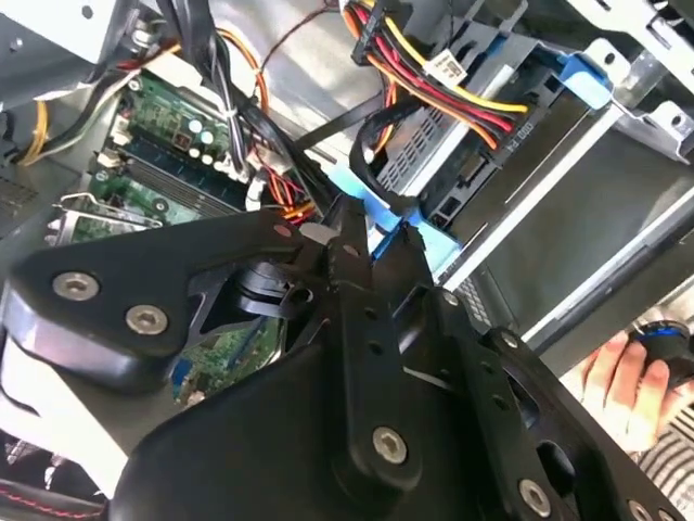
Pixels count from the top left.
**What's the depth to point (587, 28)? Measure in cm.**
Maybe 13.8 cm.

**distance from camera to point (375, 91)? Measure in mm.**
Maybe 289 mm.

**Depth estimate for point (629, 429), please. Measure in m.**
Looks like 0.390 m.

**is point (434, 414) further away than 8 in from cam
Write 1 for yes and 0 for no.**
0

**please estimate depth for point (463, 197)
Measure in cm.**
It's 16.7 cm away.

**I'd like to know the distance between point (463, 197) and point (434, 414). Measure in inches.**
Close to 4.1 in.

